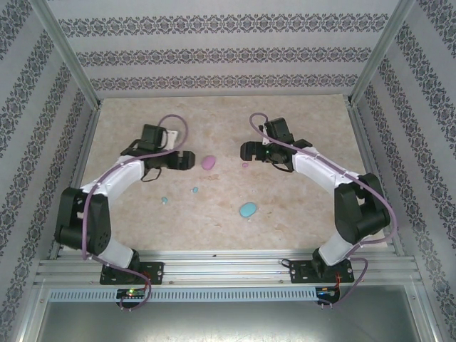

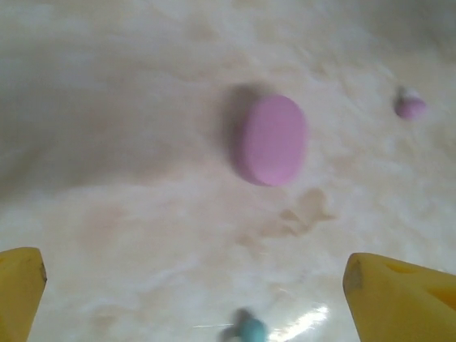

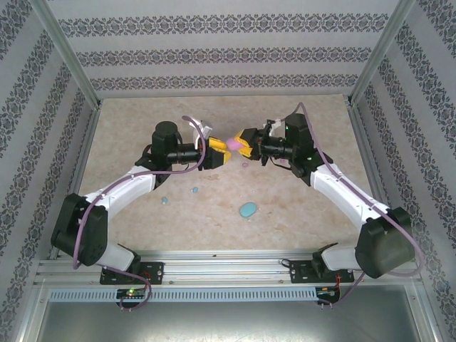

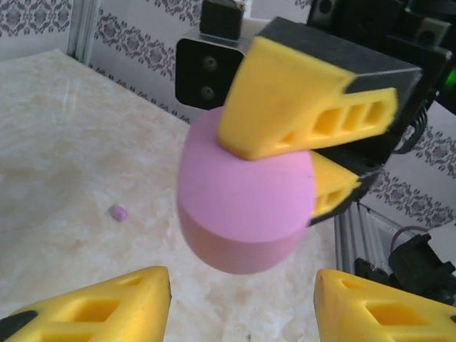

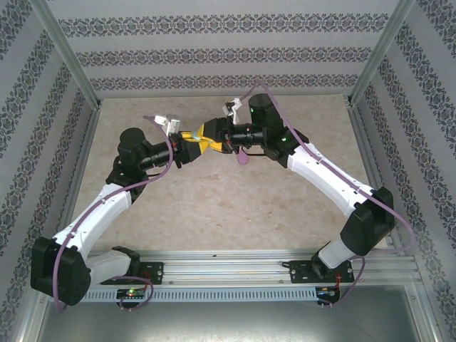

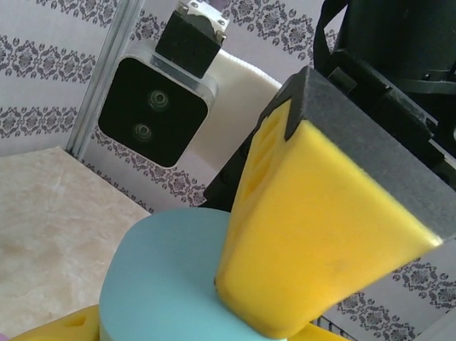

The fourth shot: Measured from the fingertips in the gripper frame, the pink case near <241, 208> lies 0.000 m to the left, 0.028 m up and 0.001 m back.
